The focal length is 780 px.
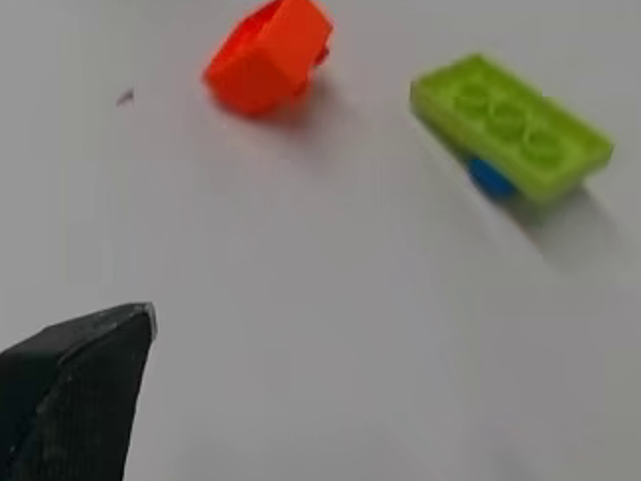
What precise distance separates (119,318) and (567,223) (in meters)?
0.196

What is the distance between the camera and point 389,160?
260 mm

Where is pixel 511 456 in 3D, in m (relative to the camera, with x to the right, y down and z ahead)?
(0.052, 0.059, 0.211)

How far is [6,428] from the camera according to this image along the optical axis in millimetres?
67

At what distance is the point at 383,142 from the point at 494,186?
40mm

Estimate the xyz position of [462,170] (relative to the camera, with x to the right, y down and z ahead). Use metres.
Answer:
(0.048, -0.024, 0.263)

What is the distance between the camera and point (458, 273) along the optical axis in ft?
0.795

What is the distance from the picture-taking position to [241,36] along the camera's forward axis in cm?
26.0

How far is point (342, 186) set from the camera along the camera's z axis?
0.825ft

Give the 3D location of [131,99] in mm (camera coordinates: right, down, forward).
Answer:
(-61, -45, 253)

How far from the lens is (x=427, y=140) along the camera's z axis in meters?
0.266

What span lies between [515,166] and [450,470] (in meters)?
0.097

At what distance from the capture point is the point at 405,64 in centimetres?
28.2

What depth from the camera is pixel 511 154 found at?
0.250m

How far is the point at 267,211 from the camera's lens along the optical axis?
0.792ft
